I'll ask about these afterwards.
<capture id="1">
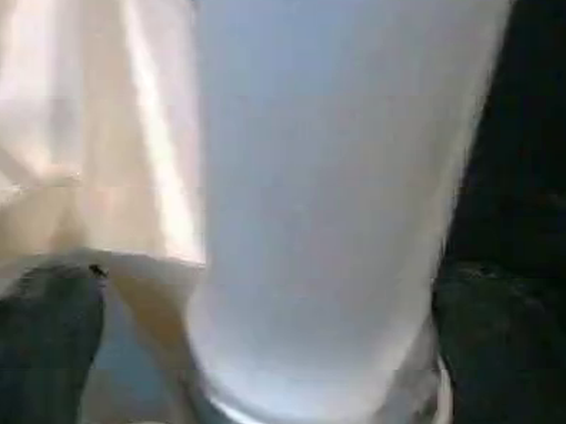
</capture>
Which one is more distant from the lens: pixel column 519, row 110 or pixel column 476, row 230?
Pixel column 519, row 110
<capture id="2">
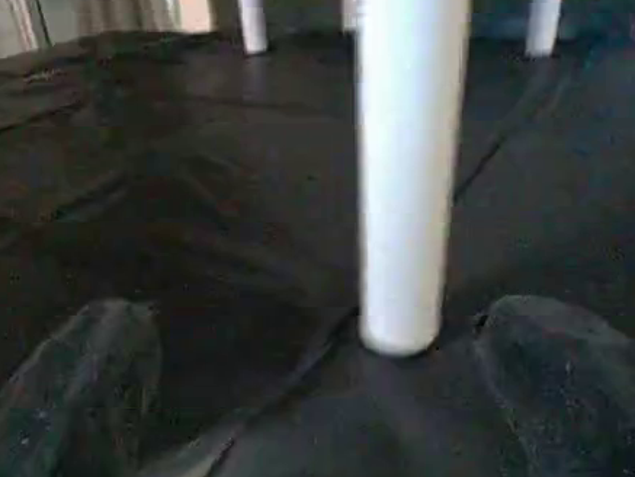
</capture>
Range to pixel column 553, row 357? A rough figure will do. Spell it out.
Eight centimetres
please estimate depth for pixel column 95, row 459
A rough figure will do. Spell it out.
Seven centimetres
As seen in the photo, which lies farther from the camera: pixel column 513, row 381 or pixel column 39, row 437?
Pixel column 513, row 381
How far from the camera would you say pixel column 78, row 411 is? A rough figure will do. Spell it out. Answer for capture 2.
Seven centimetres
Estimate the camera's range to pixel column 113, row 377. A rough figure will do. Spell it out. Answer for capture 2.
Seven centimetres
